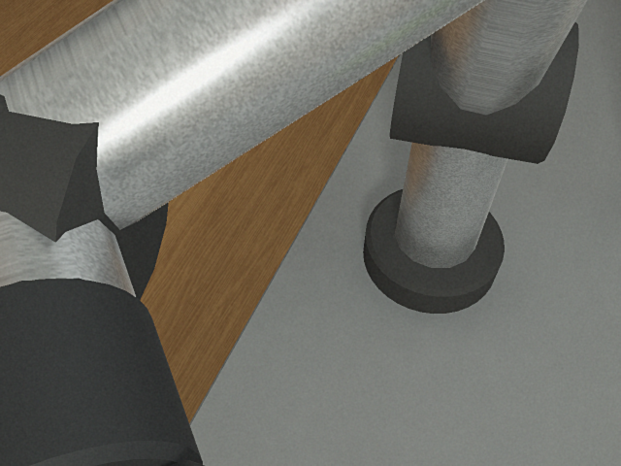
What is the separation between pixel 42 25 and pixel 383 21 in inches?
87.42

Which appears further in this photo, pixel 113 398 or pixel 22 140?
pixel 22 140

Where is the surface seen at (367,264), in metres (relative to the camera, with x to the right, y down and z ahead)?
(0.049, 0.027, 0.549)

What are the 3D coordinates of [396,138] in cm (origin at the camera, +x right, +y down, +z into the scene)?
(5.6, -6.2, 42.0)

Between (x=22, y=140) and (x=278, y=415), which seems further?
(x=278, y=415)

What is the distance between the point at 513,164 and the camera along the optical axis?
2.089ft

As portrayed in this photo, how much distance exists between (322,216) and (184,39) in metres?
0.404

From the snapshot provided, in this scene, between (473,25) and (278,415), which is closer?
(473,25)

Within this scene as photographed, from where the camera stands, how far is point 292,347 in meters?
0.515

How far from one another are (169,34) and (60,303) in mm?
87

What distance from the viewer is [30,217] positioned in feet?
0.618

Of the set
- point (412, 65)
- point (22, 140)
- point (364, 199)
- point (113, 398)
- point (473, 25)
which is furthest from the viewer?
point (364, 199)

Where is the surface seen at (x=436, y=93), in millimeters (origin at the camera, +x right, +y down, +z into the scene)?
(73, -81, 374)

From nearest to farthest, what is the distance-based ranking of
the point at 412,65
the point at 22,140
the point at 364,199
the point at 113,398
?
the point at 113,398
the point at 22,140
the point at 412,65
the point at 364,199

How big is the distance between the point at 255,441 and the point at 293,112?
12.47 inches

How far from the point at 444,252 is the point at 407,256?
35mm

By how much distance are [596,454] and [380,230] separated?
0.765 ft

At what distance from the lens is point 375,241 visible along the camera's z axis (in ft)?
1.756

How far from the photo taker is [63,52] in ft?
0.677

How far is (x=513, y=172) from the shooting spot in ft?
2.069

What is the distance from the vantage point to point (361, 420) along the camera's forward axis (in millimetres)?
479

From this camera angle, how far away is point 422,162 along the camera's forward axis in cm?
44.3

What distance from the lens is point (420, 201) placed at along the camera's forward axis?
470 mm
